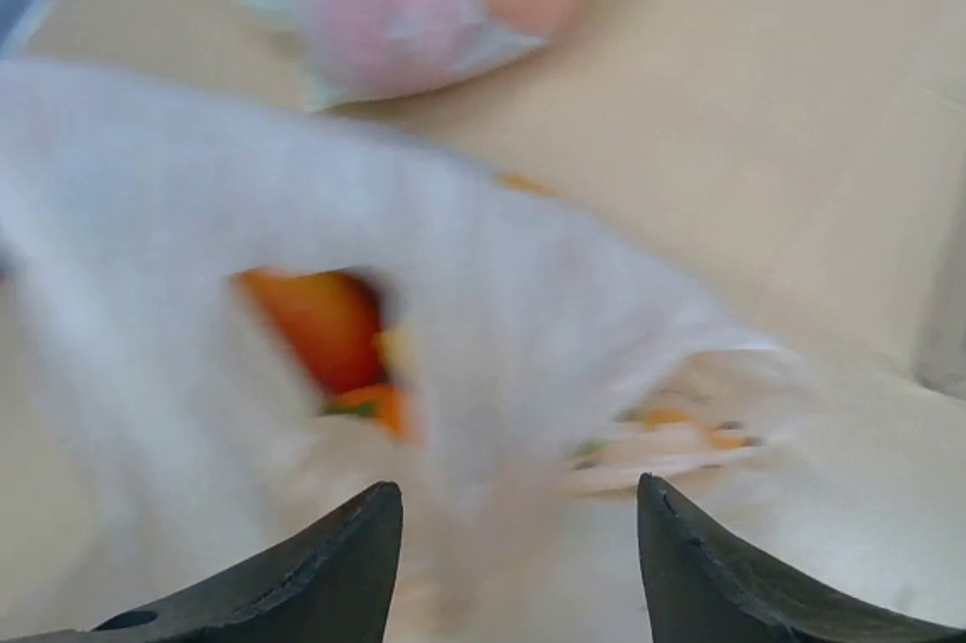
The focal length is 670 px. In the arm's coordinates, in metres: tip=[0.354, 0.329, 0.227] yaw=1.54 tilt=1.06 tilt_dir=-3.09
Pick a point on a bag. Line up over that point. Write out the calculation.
Bag: at (372, 49)
Spot straight below the gripper: (586, 512)
Offset right in the picture ≈ -0.095 m
Offset up in the picture ≈ 0.225 m
Picture right, in the arm's axes = (cos(yaw), sin(yaw)) = (cos(1.54), sin(1.54)) = (0.031, 1.000)
Picture up, in the arm's axes = (-sin(yaw), cos(yaw)) = (-1.000, 0.031)
Move = offset right × picture right + offset up × picture up = -0.095 × (0.031, 1.000) + 0.225 × (-1.000, 0.031) = (-0.228, -0.088) m
Target = tip + move = (0.354, 0.329) + (-0.228, -0.088) = (0.126, 0.241) m
Length of the move = √((-0.228)² + (-0.088)²) = 0.244 m
Lined up to begin with (within 0.02 m)? 0.244 ≥ 0.02, so no
